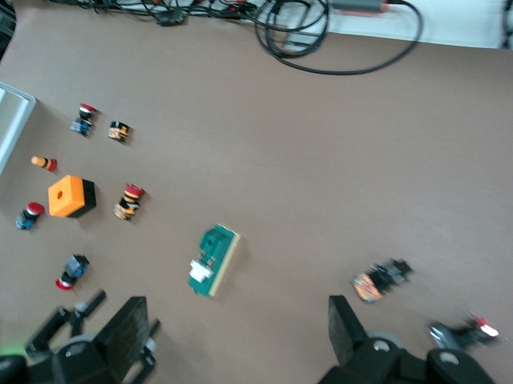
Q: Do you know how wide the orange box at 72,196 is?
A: 0.101 m
